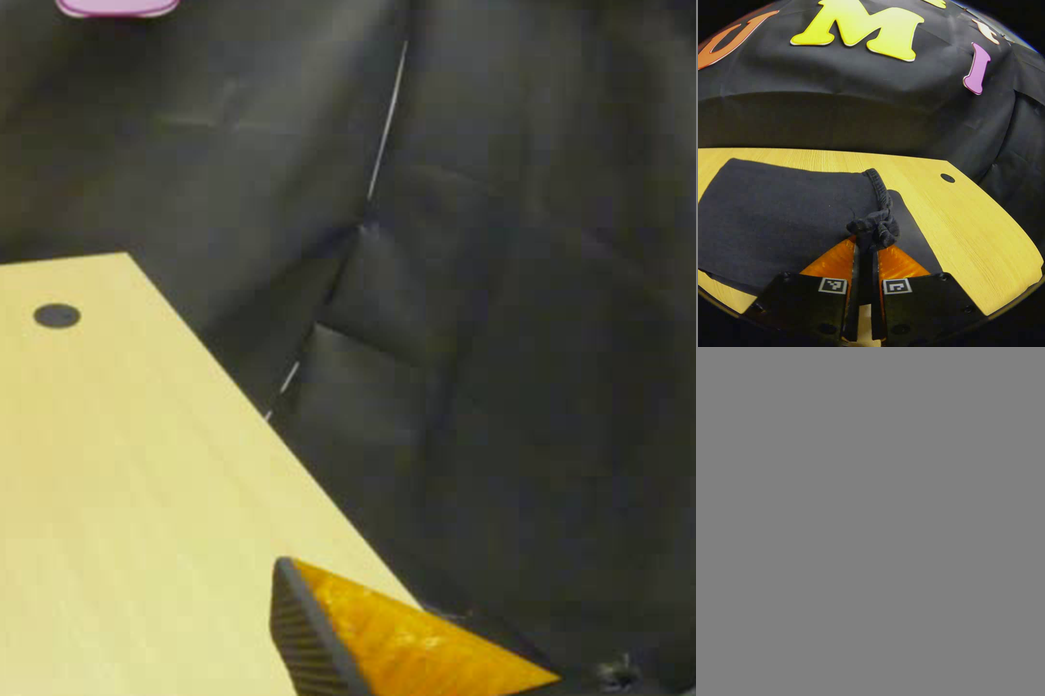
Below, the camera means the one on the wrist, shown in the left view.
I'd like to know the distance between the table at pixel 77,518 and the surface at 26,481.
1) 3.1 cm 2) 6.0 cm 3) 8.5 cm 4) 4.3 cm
2
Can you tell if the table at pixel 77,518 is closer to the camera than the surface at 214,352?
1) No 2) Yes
2
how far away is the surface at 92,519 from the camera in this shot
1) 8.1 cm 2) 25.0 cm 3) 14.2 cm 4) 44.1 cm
4
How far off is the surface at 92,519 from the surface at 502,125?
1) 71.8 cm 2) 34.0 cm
1
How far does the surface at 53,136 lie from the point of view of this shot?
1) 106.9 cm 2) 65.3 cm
2
